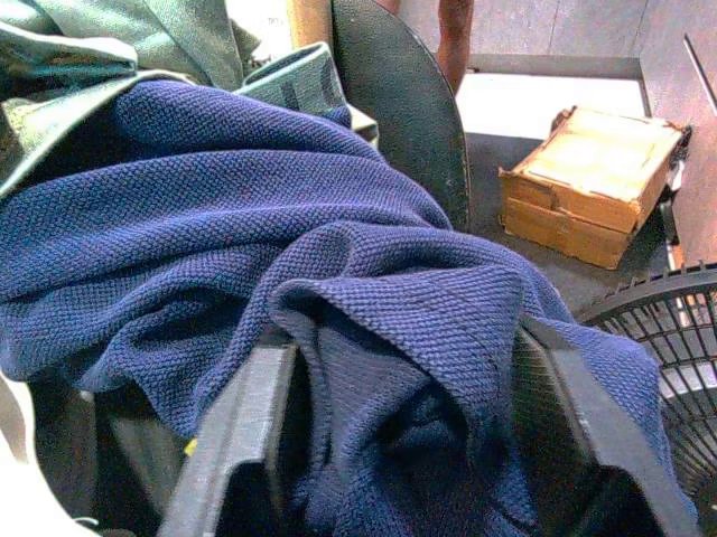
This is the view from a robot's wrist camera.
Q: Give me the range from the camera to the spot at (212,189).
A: The camera is 11.4 cm from the spot at (212,189).
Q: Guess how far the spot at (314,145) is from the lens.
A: Approximately 14.2 cm.
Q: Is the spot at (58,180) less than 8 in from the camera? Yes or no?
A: yes
